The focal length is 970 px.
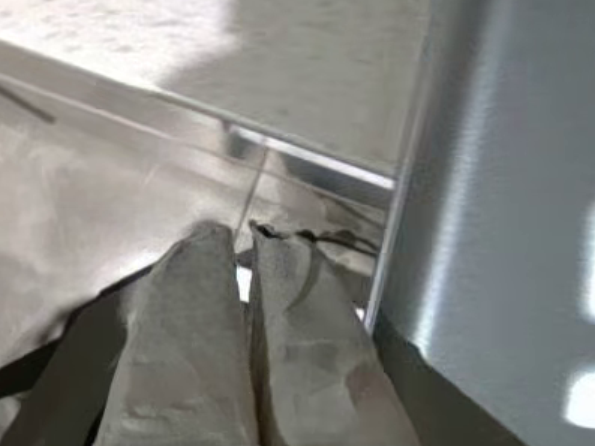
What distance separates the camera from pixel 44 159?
128.0 centimetres

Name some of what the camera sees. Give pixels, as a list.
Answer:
- silver door (564, 150)

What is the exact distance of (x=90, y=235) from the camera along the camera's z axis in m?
1.27

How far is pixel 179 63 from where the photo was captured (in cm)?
39.7

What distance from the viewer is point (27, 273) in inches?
50.13

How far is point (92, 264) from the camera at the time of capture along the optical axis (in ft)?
4.15

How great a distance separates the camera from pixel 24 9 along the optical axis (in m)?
0.40
